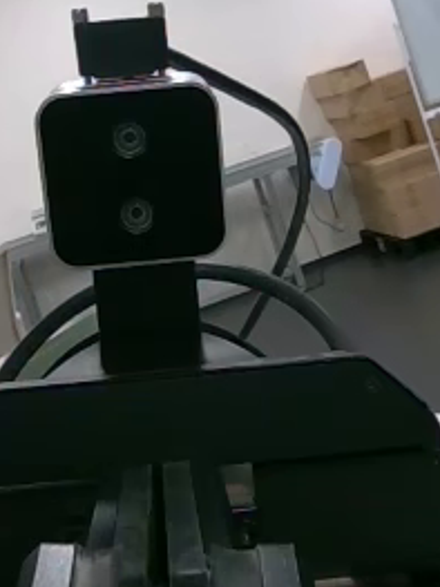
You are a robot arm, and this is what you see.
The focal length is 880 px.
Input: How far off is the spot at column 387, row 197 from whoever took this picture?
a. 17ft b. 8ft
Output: a
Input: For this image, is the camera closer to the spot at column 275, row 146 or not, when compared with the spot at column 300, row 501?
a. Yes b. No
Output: b
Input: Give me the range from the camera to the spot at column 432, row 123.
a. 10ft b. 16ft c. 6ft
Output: b
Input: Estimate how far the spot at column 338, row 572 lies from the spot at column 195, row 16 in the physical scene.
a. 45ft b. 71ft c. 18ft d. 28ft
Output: c
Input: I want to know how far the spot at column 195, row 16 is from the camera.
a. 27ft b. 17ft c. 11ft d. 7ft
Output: b
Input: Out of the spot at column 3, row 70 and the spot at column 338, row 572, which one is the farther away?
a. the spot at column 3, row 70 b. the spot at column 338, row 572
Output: a
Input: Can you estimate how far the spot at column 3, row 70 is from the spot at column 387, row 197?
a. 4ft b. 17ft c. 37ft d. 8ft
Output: d
